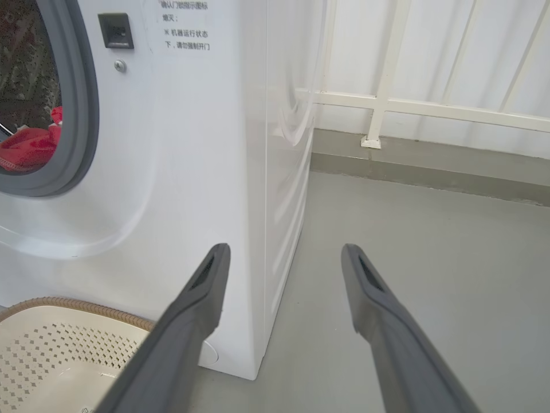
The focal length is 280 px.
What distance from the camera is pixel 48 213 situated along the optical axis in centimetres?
33.1

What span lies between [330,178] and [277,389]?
741mm

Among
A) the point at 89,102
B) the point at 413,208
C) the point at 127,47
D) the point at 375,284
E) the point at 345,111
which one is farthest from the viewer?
the point at 345,111

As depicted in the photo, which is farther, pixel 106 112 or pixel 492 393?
pixel 492 393

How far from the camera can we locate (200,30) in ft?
0.556

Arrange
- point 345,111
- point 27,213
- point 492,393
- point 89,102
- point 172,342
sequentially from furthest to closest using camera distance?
point 345,111
point 492,393
point 27,213
point 89,102
point 172,342

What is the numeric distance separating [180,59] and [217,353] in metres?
0.365

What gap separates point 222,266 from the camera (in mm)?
94

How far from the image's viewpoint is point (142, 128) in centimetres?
23.4

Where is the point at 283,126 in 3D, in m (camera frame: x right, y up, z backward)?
(0.009, 0.087, -0.313)

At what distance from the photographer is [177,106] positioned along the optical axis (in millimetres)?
198

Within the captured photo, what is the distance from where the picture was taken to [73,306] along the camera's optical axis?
15.07 inches

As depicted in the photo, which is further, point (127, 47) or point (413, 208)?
point (413, 208)

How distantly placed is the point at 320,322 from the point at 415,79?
91.8cm

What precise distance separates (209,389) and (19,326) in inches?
11.49

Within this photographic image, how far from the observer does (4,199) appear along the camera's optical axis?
1.110ft

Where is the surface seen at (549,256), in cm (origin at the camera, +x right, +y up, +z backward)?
(72.3, -13.1, -70.6)

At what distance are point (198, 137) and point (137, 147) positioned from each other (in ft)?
0.247

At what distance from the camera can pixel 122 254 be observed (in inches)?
12.10

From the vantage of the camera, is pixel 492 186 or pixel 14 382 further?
pixel 492 186

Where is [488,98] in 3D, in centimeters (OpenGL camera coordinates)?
(73.7, 37.4, -97.4)

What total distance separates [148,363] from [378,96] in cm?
110.0

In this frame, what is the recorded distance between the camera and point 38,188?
310mm
